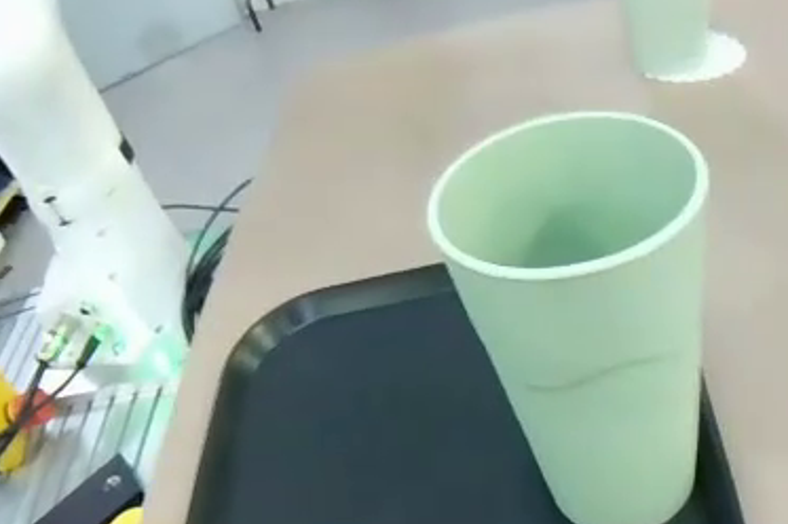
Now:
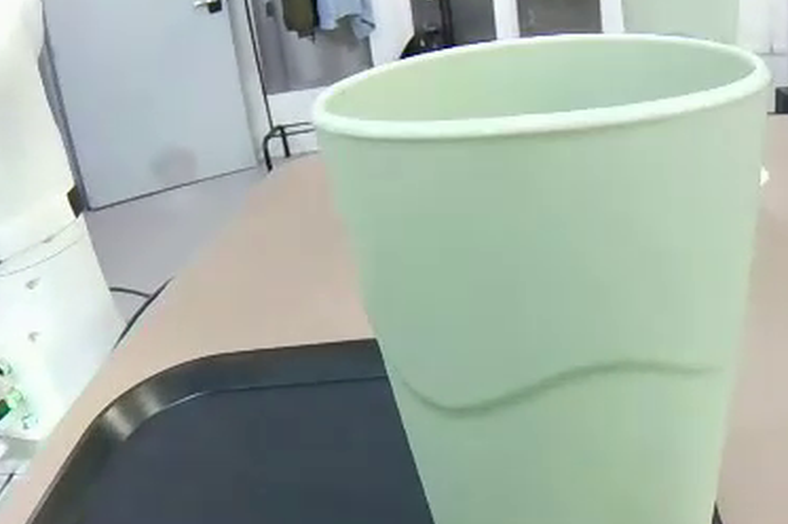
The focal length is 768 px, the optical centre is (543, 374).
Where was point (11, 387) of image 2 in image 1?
[97, 322]
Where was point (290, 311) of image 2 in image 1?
[354, 236]
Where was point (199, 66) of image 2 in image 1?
out of view
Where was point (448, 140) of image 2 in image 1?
[531, 282]
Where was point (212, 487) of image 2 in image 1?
[336, 404]
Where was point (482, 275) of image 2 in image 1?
[553, 335]
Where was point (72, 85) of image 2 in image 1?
out of view
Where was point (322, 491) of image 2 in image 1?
[422, 396]
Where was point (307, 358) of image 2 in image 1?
[384, 285]
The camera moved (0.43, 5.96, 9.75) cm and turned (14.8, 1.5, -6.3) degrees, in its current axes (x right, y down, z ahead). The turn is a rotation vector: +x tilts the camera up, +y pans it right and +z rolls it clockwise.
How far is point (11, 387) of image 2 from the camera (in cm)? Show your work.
Same point in image 1: (97, 322)
Lens distortion: too large to triangulate
Depth: about 54.4 cm
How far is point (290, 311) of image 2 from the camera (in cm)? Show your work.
Same point in image 1: (354, 236)
Lens distortion: too large to triangulate
Depth: about 42.0 cm
